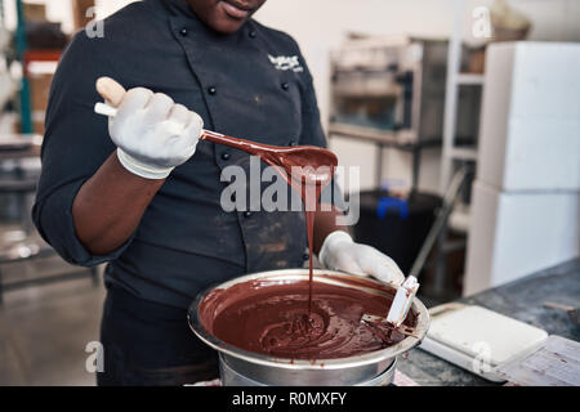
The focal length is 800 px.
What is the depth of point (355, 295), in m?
1.240
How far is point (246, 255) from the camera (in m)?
1.362
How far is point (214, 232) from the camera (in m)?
1.341
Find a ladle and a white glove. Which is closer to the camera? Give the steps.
Ladle: pixel (272, 155), depth ≈ 116.7 cm
White glove: pixel (154, 133), depth ≈ 101.5 cm
Compare the depths: 101.5 < 116.7
Closer: white glove
